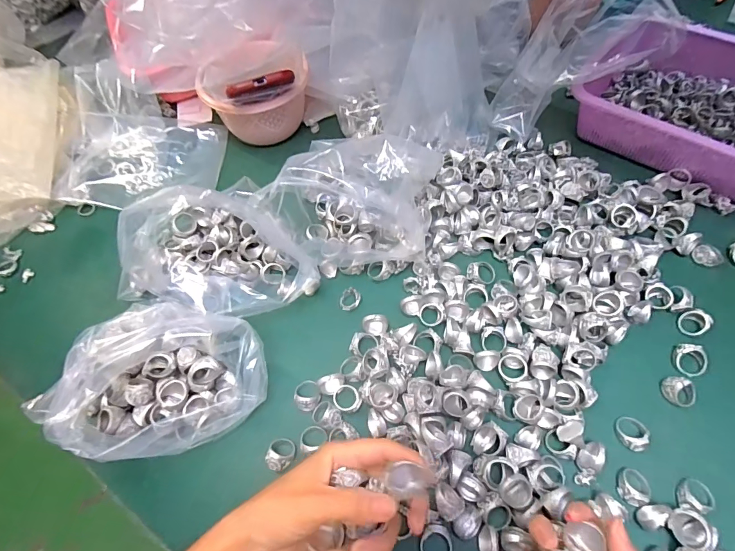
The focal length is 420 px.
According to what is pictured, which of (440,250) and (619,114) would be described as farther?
(619,114)

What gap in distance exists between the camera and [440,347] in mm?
418

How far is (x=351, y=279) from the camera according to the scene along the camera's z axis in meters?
0.479

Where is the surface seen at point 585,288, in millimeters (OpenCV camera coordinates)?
(220, 13, 419)

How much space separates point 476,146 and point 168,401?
47.4 centimetres

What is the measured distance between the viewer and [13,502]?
1.091m

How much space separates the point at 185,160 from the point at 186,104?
5.43 inches

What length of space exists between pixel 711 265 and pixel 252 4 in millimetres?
682

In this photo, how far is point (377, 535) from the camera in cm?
25.7

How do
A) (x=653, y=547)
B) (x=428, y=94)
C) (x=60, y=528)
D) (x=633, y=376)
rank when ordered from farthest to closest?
(x=60, y=528)
(x=428, y=94)
(x=633, y=376)
(x=653, y=547)

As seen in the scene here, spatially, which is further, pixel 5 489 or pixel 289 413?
pixel 5 489

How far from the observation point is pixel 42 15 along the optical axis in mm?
764

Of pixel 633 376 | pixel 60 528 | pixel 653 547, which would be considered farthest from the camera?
pixel 60 528

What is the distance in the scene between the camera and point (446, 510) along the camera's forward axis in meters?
0.332

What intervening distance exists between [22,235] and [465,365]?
55.9cm

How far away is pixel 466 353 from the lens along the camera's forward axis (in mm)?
410

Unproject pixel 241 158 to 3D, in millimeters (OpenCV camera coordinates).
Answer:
(-179, -166, 593)

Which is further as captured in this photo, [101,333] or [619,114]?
[619,114]

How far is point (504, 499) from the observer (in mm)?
333

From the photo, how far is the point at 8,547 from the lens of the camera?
3.440 ft

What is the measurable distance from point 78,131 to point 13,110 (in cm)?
10.4

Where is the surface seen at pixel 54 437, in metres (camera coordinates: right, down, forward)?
(-0.236, 0.122, 0.314)

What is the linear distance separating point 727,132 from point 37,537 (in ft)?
5.392
